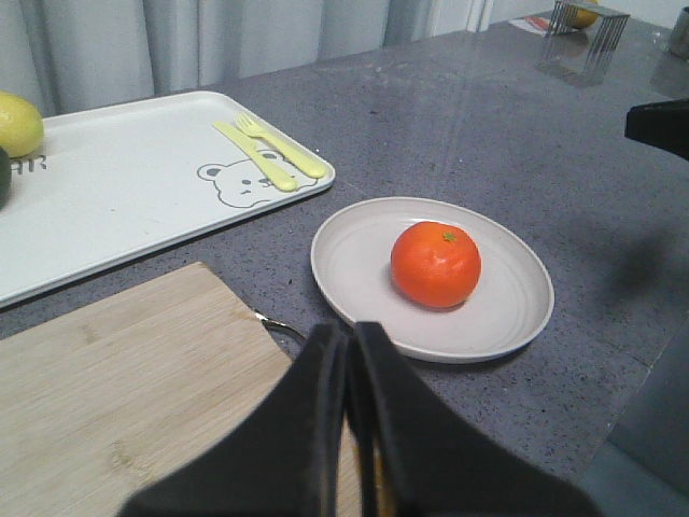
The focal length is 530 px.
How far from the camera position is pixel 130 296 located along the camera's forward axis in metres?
0.382

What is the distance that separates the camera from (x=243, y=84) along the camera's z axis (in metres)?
0.776

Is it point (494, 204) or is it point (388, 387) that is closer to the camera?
point (388, 387)

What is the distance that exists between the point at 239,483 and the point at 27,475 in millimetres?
276

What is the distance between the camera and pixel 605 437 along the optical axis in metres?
0.351

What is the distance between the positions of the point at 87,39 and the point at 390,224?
0.430m

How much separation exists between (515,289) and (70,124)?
0.507m

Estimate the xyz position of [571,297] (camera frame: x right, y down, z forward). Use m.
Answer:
(0.198, 0.055, 0.465)

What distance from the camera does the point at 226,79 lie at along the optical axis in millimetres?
796

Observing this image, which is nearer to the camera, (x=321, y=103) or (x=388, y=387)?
(x=388, y=387)

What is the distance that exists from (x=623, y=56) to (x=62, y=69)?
1.066m

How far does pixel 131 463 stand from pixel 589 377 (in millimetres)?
314

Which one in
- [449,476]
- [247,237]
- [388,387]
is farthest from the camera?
[247,237]

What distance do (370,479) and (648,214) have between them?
0.612 meters

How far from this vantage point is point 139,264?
0.436 metres

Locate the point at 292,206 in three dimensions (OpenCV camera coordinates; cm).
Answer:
(-5.4, -2.9, 53.1)

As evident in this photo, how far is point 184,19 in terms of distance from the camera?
0.689 meters

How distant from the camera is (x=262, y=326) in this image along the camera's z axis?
0.372 metres

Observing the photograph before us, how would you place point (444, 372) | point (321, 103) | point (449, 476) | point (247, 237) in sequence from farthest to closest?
point (321, 103), point (247, 237), point (444, 372), point (449, 476)

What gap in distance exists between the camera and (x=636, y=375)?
1.310 ft

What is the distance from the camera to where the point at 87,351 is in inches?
13.34

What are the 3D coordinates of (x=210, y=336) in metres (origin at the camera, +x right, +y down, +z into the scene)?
(-0.092, 0.069, 0.360)
